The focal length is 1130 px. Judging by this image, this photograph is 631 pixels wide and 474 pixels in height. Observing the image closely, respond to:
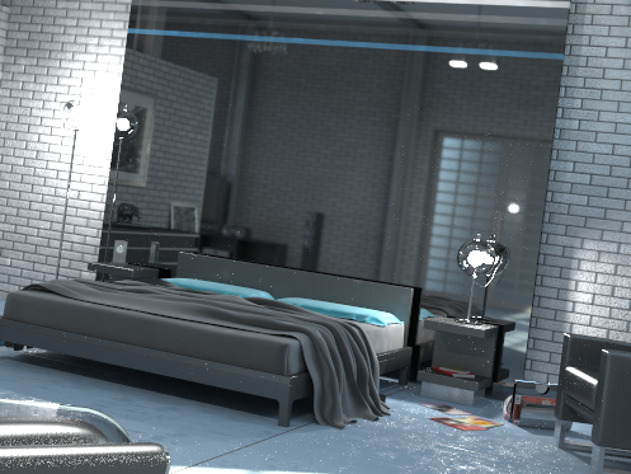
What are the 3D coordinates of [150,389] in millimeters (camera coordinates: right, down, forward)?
(-930, 858, 6336)

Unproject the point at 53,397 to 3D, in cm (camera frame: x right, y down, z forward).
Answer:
(-134, 82, 573)

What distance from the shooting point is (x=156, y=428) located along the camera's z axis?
17.6ft

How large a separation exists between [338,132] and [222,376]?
283 cm

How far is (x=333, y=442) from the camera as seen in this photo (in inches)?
222

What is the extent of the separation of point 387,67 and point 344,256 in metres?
1.39

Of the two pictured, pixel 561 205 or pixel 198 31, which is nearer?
pixel 561 205

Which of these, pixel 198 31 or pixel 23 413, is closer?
pixel 23 413

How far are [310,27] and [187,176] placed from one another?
4.87ft

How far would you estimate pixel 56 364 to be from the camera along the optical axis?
6.71 m

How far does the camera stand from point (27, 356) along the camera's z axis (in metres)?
6.83

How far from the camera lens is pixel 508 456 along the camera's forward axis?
234 inches

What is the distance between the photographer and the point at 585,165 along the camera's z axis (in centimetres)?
779

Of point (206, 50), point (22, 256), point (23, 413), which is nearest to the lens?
point (23, 413)

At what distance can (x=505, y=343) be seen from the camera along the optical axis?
7799 millimetres

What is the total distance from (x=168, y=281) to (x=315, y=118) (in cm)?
162

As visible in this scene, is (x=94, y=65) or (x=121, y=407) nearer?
(x=121, y=407)

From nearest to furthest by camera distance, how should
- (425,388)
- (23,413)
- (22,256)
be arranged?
1. (23,413)
2. (425,388)
3. (22,256)

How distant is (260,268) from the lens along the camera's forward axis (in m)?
8.28

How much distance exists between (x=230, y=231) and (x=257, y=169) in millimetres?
516

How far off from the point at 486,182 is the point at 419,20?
1.25 metres

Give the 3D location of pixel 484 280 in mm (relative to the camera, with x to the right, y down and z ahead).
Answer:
(1141, 289, 7857)

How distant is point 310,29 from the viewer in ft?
27.3
